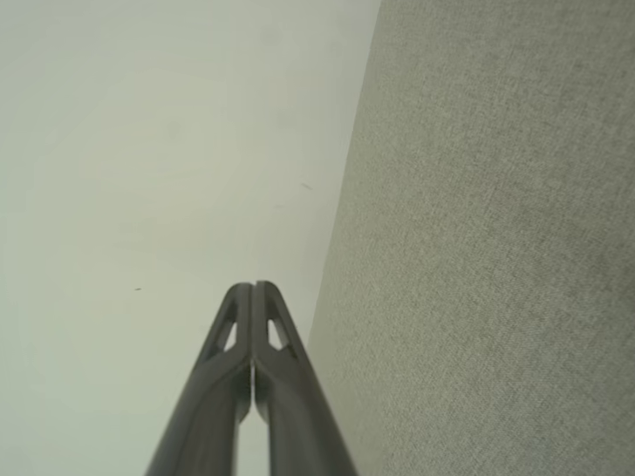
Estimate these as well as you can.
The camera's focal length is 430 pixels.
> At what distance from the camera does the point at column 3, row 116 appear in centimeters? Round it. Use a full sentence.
Along the camera's viewing axis, the point at column 3, row 116 is 46 cm out.
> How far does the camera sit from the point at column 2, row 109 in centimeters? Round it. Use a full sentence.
The camera sees the point at column 2, row 109 at a depth of 46 cm.
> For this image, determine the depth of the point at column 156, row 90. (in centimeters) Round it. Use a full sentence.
Looking through the camera, the point at column 156, row 90 is about 53 cm away.
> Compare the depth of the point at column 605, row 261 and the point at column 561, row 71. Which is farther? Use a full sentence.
In this photo, of the point at column 605, row 261 and the point at column 561, row 71, the more distant one is the point at column 561, row 71.
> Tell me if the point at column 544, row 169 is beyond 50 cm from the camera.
No.
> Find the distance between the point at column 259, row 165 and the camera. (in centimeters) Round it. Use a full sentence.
The depth at the point at column 259, row 165 is 59 cm.
